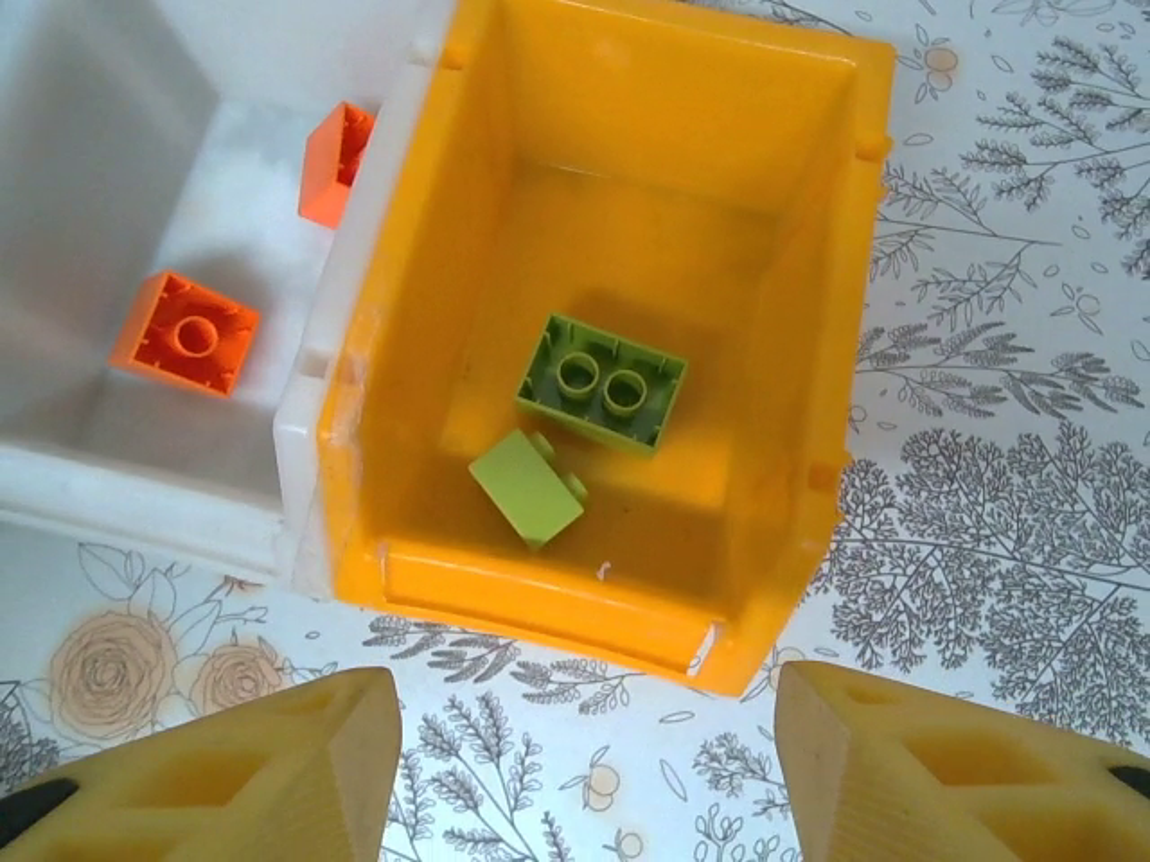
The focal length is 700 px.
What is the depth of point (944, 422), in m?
0.24
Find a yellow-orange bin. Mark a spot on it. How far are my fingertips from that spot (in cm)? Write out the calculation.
Where the fingertips would meet: pixel (589, 697), depth: about 9.3 cm
Yellow-orange bin: pixel (791, 360), depth: about 19.5 cm
Forward = object depth - fingertip depth = 19.5 - 9.3 = 10.2 cm
Right of the fingertips: about 5.8 cm
Down from the fingertips: about -5.5 cm
Straight-line distance = sqrt(forward^2 + right^2 + down^2) = sqrt(10.2^2 + 5.8^2 + (-5.5)^2) = 13.0 cm
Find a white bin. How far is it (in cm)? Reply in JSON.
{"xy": [110, 467], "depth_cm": 19.6}
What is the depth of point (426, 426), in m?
0.22
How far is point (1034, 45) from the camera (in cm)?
28.0
